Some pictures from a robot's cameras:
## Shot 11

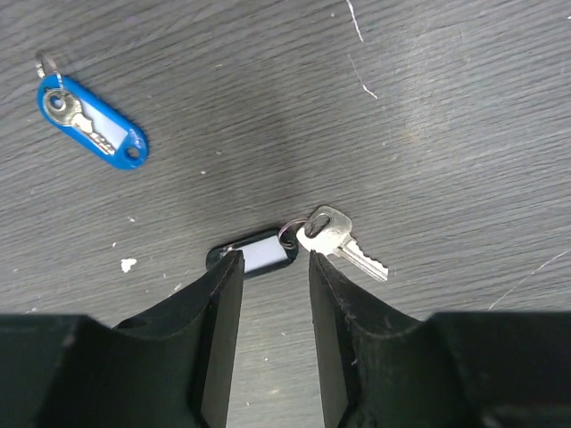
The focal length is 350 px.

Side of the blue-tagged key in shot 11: left.
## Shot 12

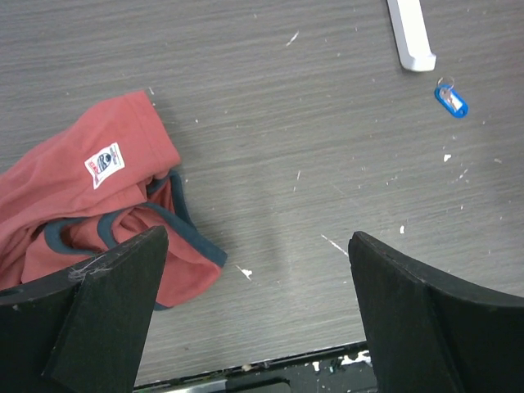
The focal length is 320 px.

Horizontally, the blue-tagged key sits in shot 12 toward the right.
